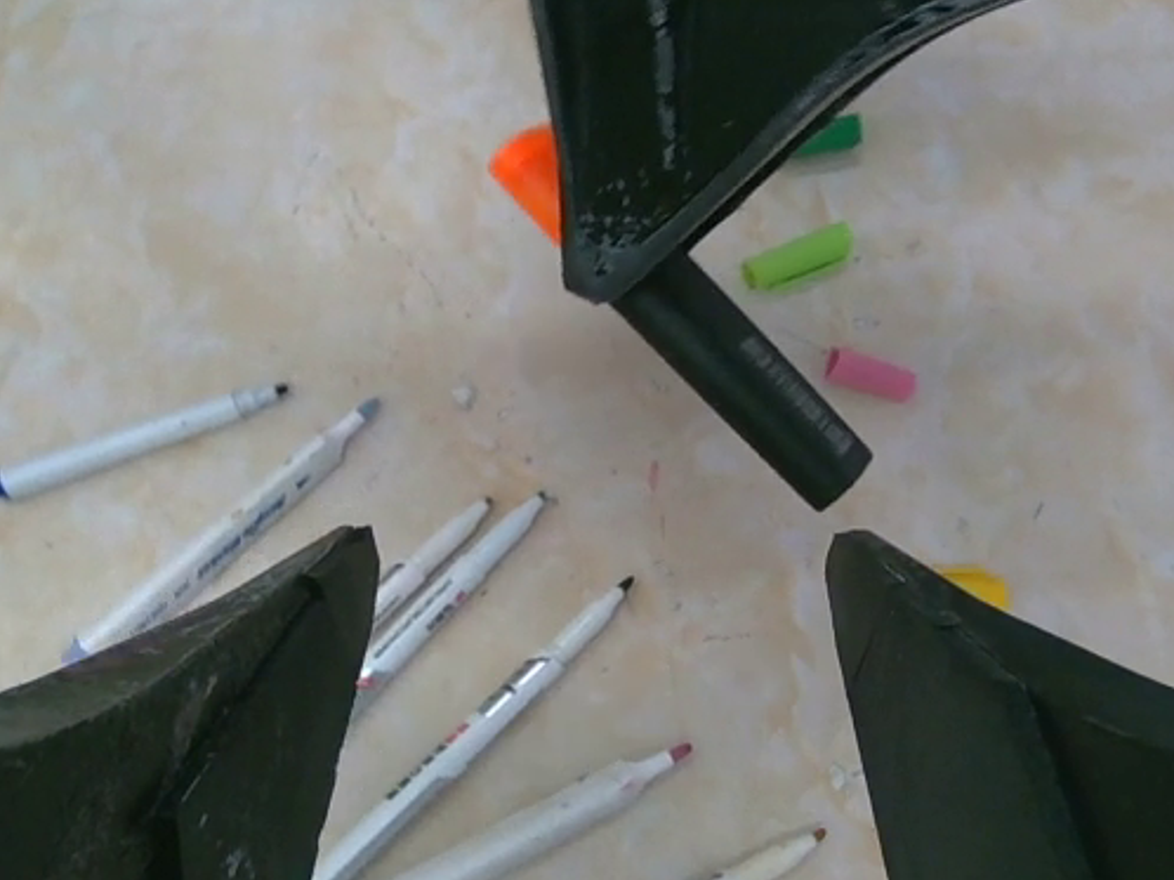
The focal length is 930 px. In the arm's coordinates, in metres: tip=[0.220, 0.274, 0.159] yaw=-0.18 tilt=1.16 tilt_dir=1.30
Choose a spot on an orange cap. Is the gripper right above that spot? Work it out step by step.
Orange cap: at (524, 166)
Going straight down, the gripper lands at: (508, 610)
Error right in the image ≈ -0.012 m
Error up in the image ≈ 0.086 m
Image right, in the arm's axes = (cos(yaw), sin(yaw)) = (cos(-0.18), sin(-0.18)) = (0.984, -0.179)
Image up, in the arm's axes = (-sin(yaw), cos(yaw)) = (0.179, 0.984)
Move = error right × image right + error up × image up = -0.012 × (0.984, -0.179) + 0.086 × (0.179, 0.984) = (0.004, 0.087) m
Target = tip + move = (0.220, 0.274) + (0.004, 0.087) = (0.224, 0.361) m
Length of the move = √(0.004² + 0.087²) = 0.087 m
Lined up (within 0.02 m)? 0.087 ≥ 0.02, so no
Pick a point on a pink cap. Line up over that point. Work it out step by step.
Pink cap: at (859, 371)
Going straight down, the gripper lands at: (508, 610)
Error right in the image ≈ 0.117 m
Error up in the image ≈ 0.083 m
Image right, in the arm's axes = (cos(yaw), sin(yaw)) = (cos(-0.18), sin(-0.18)) = (0.984, -0.179)
Image up, in the arm's axes = (-sin(yaw), cos(yaw)) = (0.179, 0.984)
Move = error right × image right + error up × image up = 0.117 × (0.984, -0.179) + 0.083 × (0.179, 0.984) = (0.130, 0.061) m
Target = tip + move = (0.220, 0.274) + (0.130, 0.061) = (0.350, 0.335) m
Length of the move = √(0.130² + 0.061²) = 0.144 m
Already lined up (within 0.02 m)? 0.144 ≥ 0.02, so no
